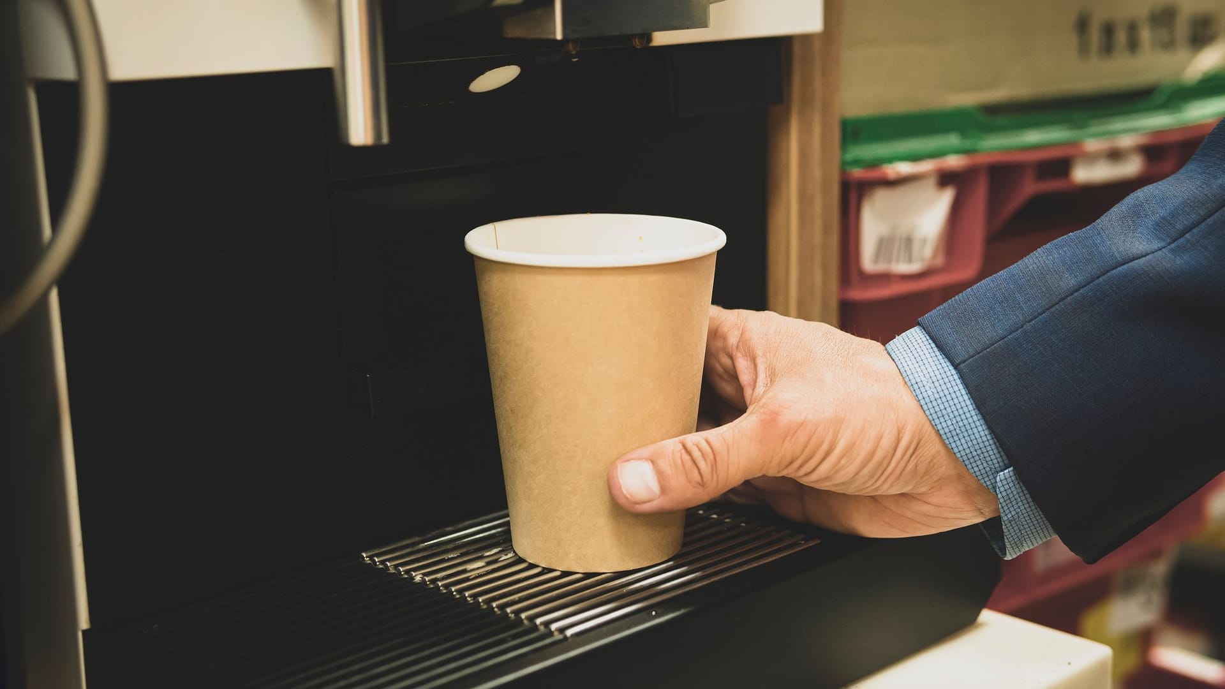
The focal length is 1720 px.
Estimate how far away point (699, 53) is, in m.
0.623
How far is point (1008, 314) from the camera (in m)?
0.582
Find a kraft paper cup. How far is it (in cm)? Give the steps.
Location: (592, 372)
Opposite edges: (577, 570), (601, 215)
Apparent size = sqrt((601 - 577)**2 + (570 - 215)**2) = 356 px
Actual size ~ 11.6 cm
Depth = focal length * actual size / apparent size = 1720 * 11.6 / 356 = 56.0 cm
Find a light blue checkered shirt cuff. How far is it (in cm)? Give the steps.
Location: (970, 441)
Opposite edges: (904, 333), (1031, 547)
Apparent size = sqrt((1031 - 904)**2 + (547 - 333)**2) = 249 px
Actual size ~ 8.5 cm
Depth = focal length * actual size / apparent size = 1720 * 8.5 / 249 = 58.7 cm
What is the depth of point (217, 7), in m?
0.521
